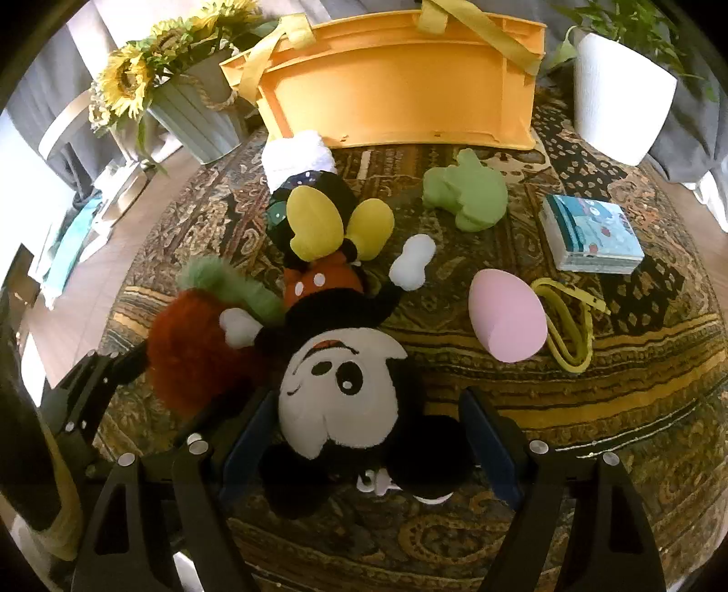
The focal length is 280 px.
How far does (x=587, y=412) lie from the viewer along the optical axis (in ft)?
0.370

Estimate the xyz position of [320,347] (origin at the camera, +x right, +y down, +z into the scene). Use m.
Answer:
(-0.019, 0.014, 0.111)

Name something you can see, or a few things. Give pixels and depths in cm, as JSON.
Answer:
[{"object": "green plush", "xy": [468, 196], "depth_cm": 16.0}, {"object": "yellow strap", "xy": [568, 323], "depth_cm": 13.4}, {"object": "pink egg-shaped toy", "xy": [505, 313], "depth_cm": 11.9}, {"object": "small blue box", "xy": [591, 237], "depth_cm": 13.1}, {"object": "Mickey Mouse plush", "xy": [345, 387], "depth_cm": 9.7}]

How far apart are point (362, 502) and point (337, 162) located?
281 millimetres

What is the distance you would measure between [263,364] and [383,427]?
0.257ft

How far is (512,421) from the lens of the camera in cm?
8.0

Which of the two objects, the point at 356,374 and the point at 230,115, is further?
the point at 230,115

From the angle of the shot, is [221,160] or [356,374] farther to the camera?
[221,160]

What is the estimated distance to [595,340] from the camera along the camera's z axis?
129 mm

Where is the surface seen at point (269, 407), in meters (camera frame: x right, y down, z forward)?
(-0.038, 0.036, 0.099)

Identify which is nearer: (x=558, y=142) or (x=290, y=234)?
(x=290, y=234)

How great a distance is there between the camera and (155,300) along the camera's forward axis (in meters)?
0.221

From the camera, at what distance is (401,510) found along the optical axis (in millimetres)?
113

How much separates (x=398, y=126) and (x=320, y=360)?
240 millimetres

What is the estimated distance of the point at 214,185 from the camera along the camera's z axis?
11.68 inches

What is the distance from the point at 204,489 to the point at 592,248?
0.214 metres

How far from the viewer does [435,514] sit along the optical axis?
0.109 metres

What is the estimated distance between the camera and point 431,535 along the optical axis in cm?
10.4
